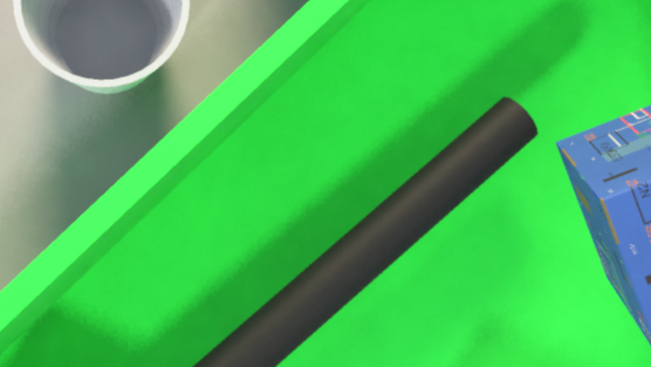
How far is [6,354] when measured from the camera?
1.823 feet

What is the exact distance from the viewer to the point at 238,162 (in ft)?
1.91

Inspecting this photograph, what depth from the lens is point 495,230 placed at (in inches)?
23.60

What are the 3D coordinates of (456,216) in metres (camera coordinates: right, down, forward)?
(0.066, 0.017, 0.597)

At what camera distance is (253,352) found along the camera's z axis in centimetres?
51.2

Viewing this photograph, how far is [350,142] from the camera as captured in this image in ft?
1.95

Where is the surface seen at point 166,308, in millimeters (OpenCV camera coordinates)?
(-77, 61, 570)

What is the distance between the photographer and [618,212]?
0.43m

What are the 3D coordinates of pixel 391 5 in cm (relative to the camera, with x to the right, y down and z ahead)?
(3.4, -9.2, 60.4)

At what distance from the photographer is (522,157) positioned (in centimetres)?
60.6

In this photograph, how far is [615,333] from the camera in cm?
60.3

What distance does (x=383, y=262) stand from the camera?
0.53m
